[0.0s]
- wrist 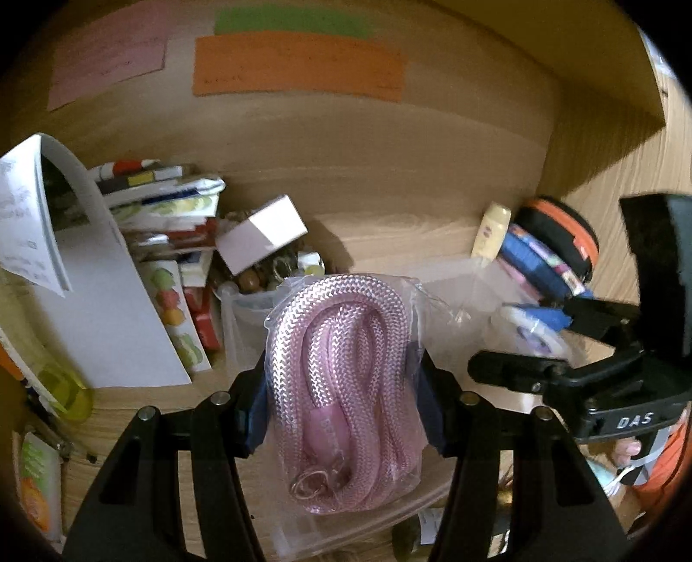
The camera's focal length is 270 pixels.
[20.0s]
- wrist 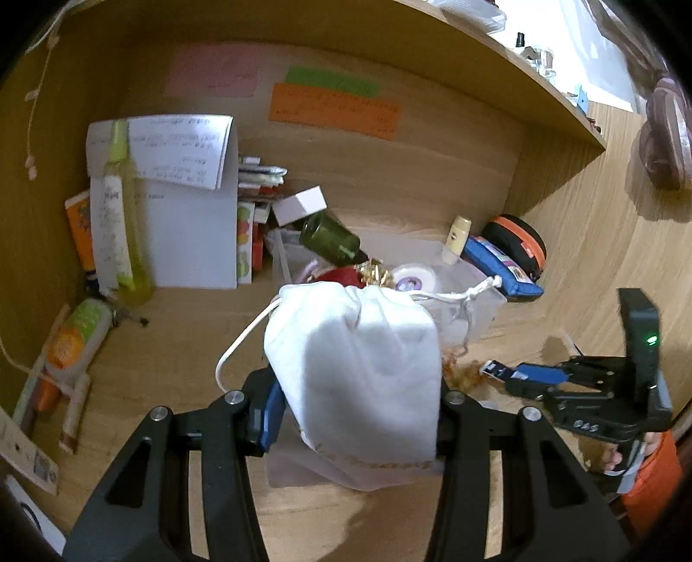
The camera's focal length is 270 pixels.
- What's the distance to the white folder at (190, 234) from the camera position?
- Relative to the camera, the white folder at (190, 234) sits at a depth of 27.6 cm.
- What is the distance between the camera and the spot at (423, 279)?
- The distance from the camera to the spot at (423, 279) is 27.1 cm.
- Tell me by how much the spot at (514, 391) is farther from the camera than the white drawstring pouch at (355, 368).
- The extra depth of the spot at (514, 391) over the white drawstring pouch at (355, 368) is 12.7 cm.
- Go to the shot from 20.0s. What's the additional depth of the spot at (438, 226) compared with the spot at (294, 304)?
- Relative to the camera, the spot at (438, 226) is deeper than the spot at (294, 304) by 42.7 cm.
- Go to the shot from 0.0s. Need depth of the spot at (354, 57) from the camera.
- The spot at (354, 57) lies at roughly 18.9 cm from the camera.
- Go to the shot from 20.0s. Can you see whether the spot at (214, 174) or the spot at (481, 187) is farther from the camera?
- Out of the spot at (214, 174) and the spot at (481, 187), the one further from the camera is the spot at (481, 187).
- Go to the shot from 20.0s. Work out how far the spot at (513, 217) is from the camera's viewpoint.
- The spot at (513, 217) is at a depth of 45.7 cm.
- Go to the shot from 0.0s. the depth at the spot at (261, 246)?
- The picture puts the spot at (261, 246) at a depth of 20.3 cm.
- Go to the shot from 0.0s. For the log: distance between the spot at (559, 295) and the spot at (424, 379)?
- The distance from the spot at (559, 295) to the spot at (424, 379) is 30.5 cm.
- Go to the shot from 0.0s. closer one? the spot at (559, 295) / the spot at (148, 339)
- From the camera's viewpoint, the closer of the spot at (559, 295) and the spot at (148, 339) is the spot at (148, 339).
